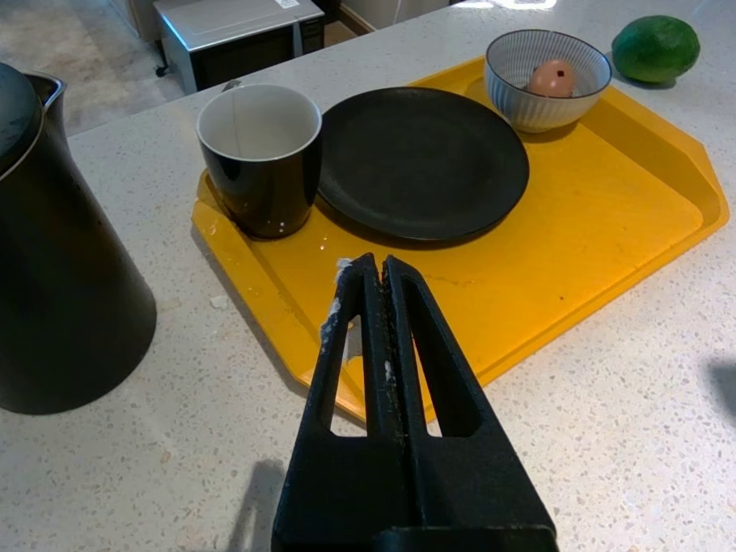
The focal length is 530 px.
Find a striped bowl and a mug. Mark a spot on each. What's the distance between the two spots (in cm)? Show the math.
Striped bowl: pixel (522, 49), depth ≈ 52.5 cm
Mug: pixel (260, 122), depth ≈ 41.9 cm
Gap across the image ≈ 27.1 cm
Depth gap = 52.5 − 41.9 = 10.6 cm
Straight-line distance = √(gap across the image² + depth gap²) = √(27.1² + 10.6²) = 29.1 cm
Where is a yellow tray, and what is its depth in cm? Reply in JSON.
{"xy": [623, 203], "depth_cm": 47.4}
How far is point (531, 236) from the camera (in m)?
0.45
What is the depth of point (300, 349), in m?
0.35
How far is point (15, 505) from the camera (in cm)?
32.1
